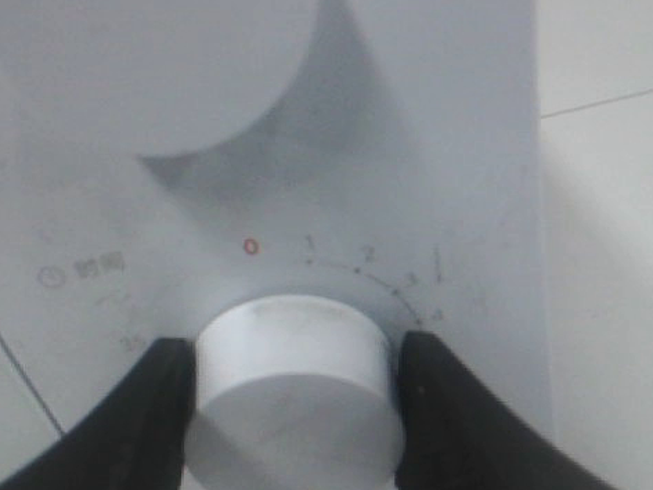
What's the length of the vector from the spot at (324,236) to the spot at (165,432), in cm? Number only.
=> 3.8
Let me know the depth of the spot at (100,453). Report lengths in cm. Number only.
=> 7.9
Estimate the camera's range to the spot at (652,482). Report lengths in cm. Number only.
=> 21.3
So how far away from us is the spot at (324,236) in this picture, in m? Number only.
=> 0.111
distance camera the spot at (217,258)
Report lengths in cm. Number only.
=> 10.9
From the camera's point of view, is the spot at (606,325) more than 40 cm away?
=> Nope
